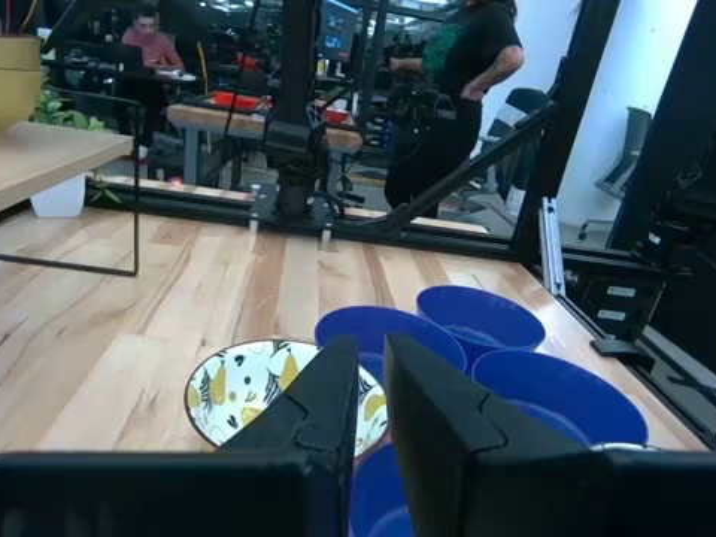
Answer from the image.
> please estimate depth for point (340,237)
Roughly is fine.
761 mm
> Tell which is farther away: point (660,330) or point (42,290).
Point (660,330)
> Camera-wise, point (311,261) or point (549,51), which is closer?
Point (311,261)
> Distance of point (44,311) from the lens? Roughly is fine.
431 mm
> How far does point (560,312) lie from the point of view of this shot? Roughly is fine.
642 mm
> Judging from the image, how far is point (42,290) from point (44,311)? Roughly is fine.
45 mm
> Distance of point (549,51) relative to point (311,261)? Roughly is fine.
3586 mm
